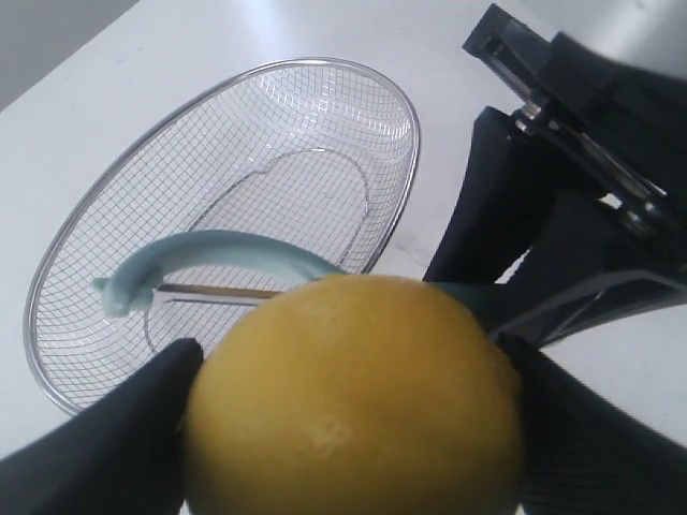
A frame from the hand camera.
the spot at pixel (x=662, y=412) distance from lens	28.8 cm
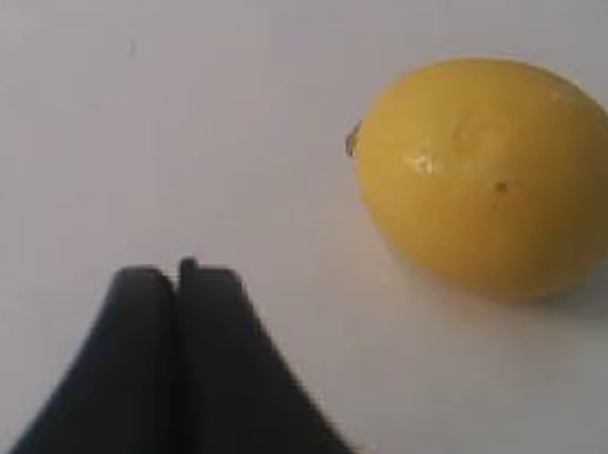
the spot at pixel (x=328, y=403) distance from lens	25.9 cm
